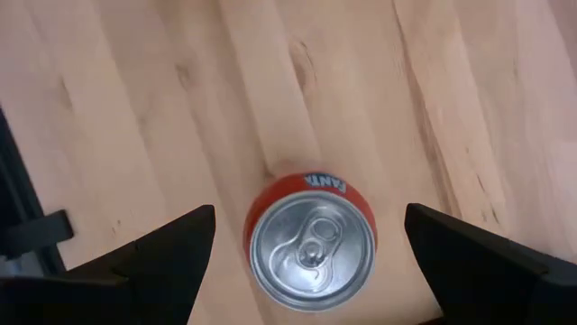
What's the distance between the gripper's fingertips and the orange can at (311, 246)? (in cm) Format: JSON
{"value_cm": 1.7}
